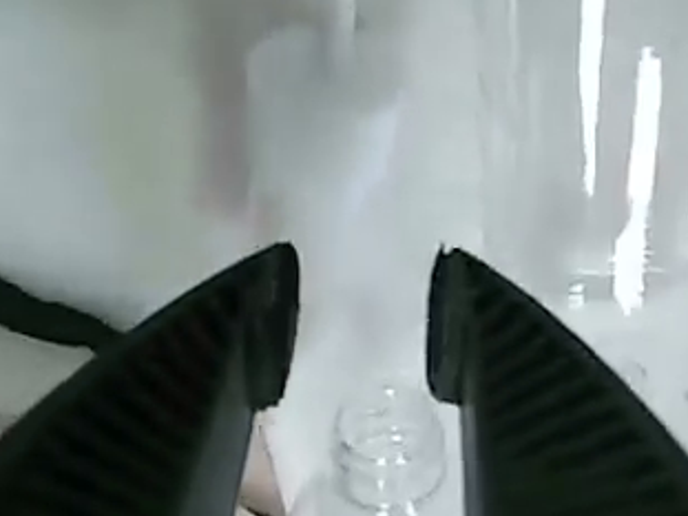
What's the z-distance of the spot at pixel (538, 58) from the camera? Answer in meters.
0.152 meters
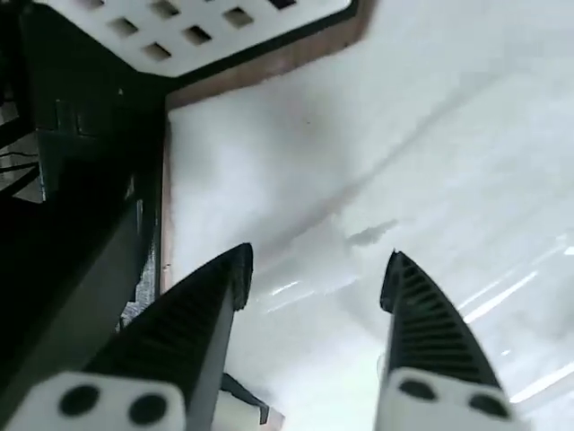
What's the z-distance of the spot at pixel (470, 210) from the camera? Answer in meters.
0.146 meters
